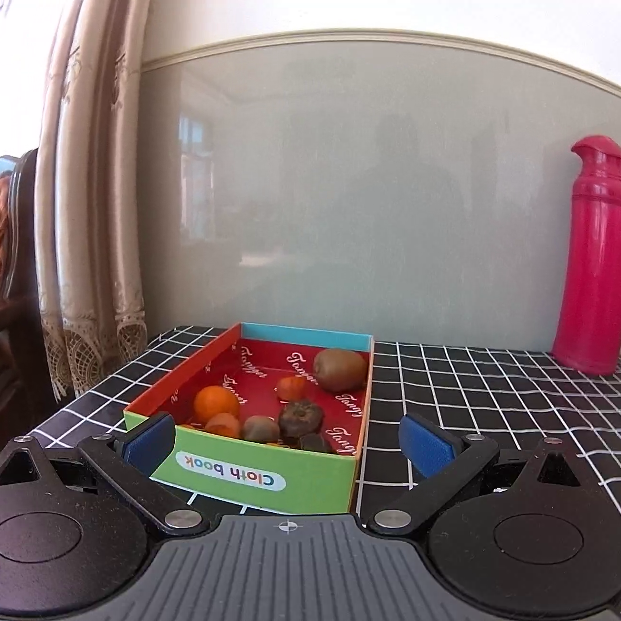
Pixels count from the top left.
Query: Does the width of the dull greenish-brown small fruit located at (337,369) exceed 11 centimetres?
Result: no
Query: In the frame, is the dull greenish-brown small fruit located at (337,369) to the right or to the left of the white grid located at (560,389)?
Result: left
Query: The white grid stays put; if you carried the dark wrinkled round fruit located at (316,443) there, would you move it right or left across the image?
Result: right
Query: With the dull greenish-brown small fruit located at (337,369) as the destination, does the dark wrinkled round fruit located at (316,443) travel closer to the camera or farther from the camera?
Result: farther
